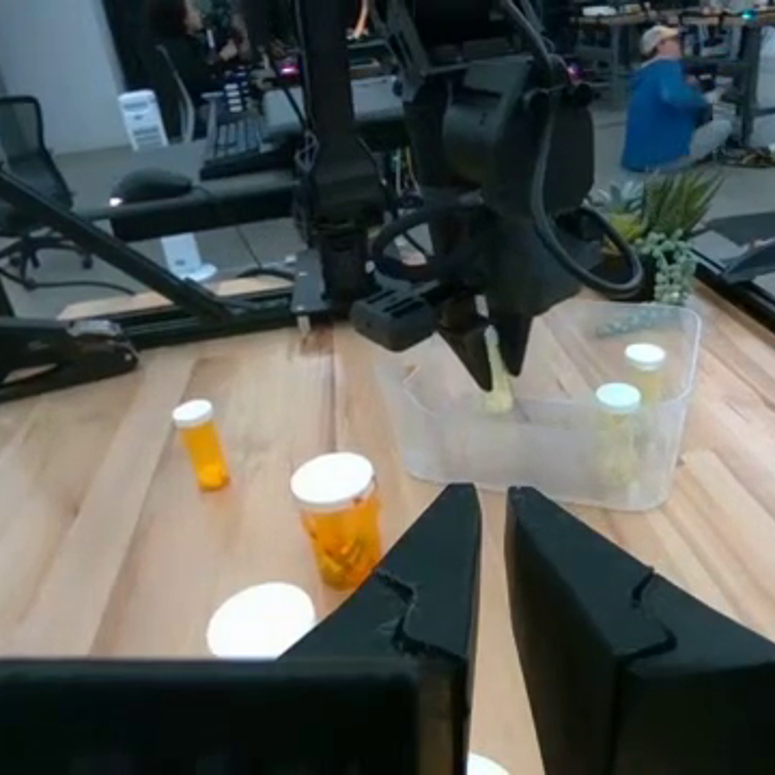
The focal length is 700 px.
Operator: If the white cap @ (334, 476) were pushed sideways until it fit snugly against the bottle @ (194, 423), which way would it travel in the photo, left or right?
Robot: Left.
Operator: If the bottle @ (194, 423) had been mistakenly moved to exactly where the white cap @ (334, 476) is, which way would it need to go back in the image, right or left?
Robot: Left.
